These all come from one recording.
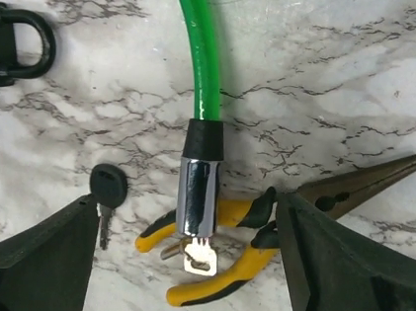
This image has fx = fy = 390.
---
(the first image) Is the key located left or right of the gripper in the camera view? left
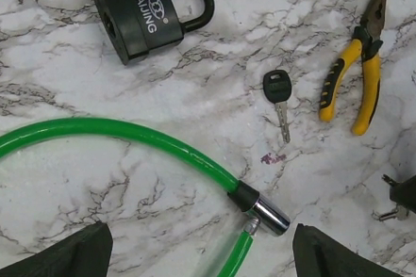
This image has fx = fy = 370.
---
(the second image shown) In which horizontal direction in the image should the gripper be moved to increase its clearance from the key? left
